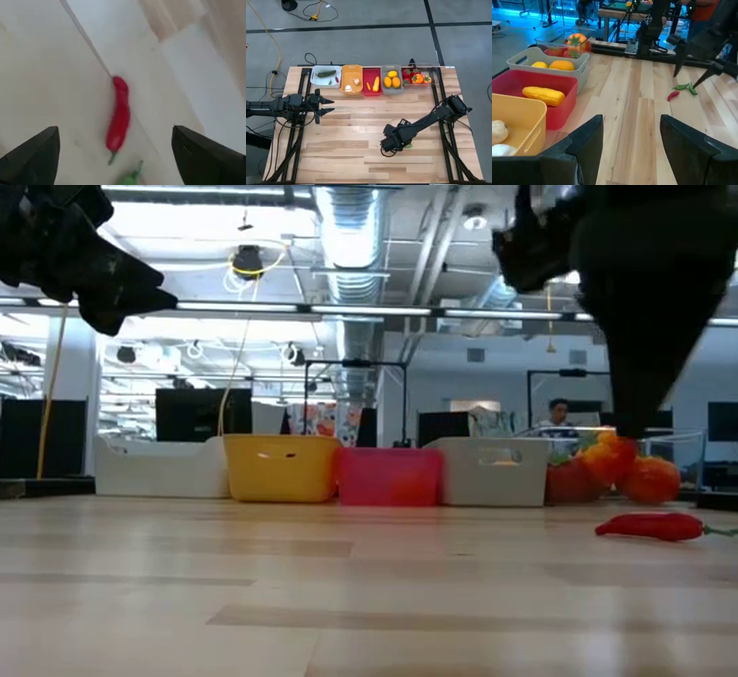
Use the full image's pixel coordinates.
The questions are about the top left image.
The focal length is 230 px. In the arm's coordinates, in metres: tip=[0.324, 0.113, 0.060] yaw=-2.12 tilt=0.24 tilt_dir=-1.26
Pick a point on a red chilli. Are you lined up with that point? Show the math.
Red chilli: pixel (117, 117)
Where the gripper would land: (96, 107)
Error right in the picture ≈ 0.016 m
Error up in the picture ≈ -0.007 m
Picture right, in the arm's axes = (cos(yaw), sin(yaw)) = (cos(-2.12), sin(-2.12)) = (-0.522, -0.853)
Picture up, in the arm's axes = (-sin(yaw), cos(yaw)) = (0.853, -0.522)
Move = error right · picture right + error up · picture up = 0.016 · (-0.522, -0.853) + (-0.007) · (0.853, -0.522) = (-0.014, -0.010) m
Goal = tip + move = (0.324, 0.113) + (-0.014, -0.010) = (0.310, 0.103) m
Distance to move = √((-0.014)² + (-0.010)²) = 0.017 m
Lined up (within 0.02 m)? 0.017 < 0.02, so yes
